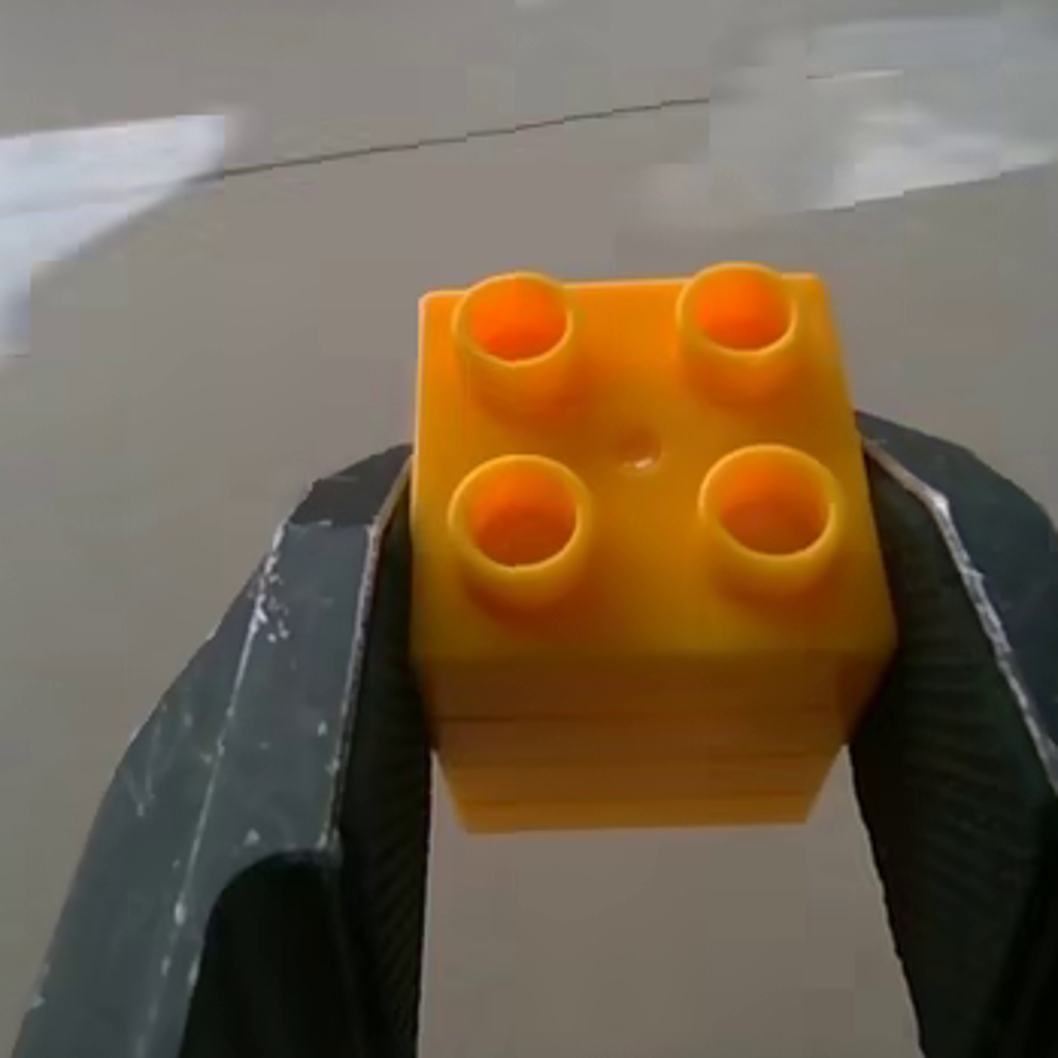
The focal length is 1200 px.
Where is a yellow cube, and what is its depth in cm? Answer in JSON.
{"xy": [644, 544], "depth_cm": 8.1}
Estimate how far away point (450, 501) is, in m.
0.08
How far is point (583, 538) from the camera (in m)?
0.08
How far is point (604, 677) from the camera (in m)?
0.08
